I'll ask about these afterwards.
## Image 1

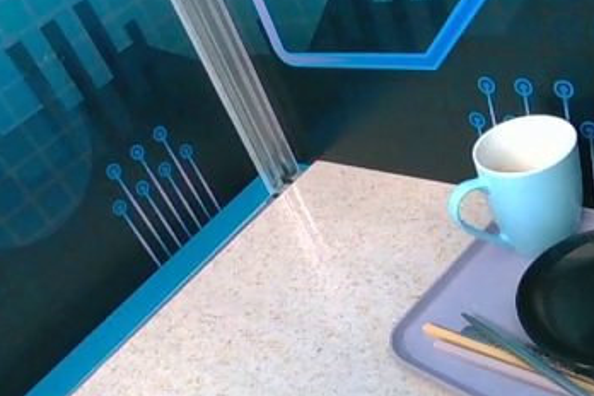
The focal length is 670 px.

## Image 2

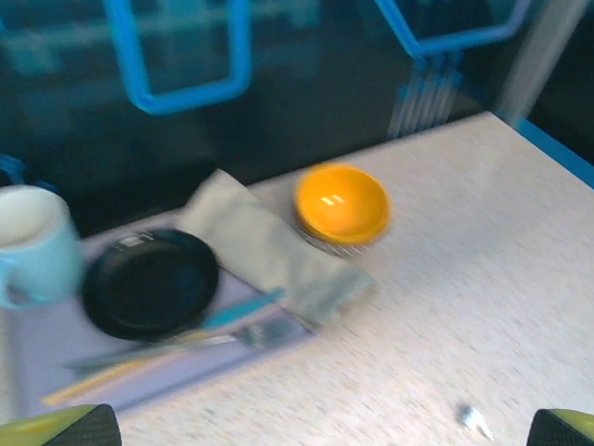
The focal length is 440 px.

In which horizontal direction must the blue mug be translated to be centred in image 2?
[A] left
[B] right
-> B
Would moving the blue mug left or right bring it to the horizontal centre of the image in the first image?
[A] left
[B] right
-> A
